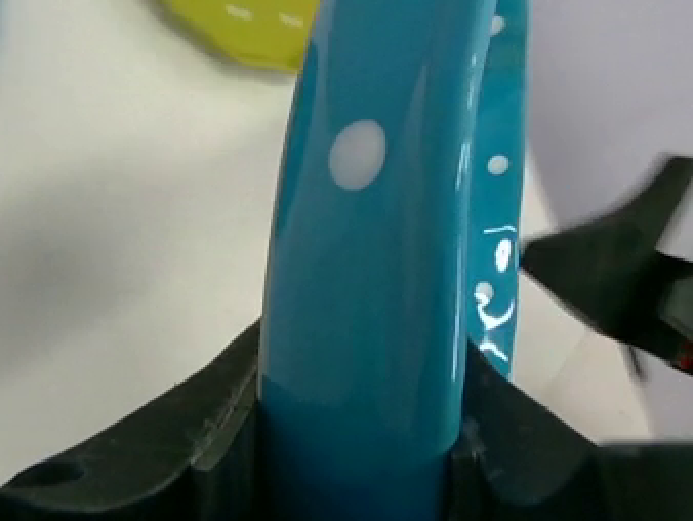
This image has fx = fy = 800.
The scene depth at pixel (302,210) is 10 cm.
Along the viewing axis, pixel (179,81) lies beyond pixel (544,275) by 11 cm.
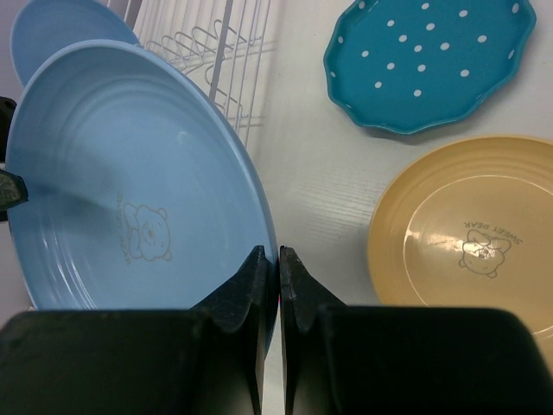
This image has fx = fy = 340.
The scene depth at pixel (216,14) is 53 cm.
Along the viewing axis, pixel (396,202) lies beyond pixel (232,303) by 24 cm.
